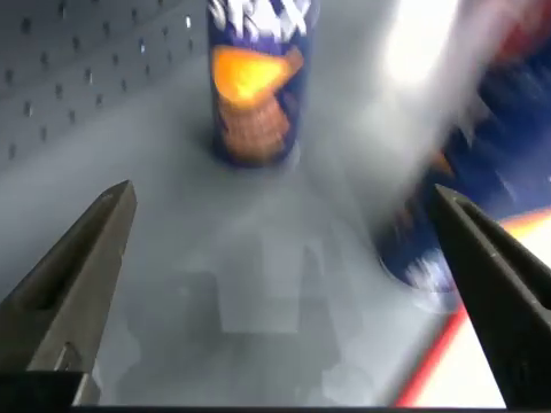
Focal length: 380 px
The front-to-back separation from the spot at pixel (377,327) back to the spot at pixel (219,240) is 33 millimeters.
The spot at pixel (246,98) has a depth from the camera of 228 millimeters.
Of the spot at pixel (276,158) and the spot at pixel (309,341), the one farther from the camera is the spot at pixel (276,158).
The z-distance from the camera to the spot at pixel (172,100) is 321 millimeters.
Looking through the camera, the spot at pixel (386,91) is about 328 millimeters away.
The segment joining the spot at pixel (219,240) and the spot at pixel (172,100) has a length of 149 millimeters.
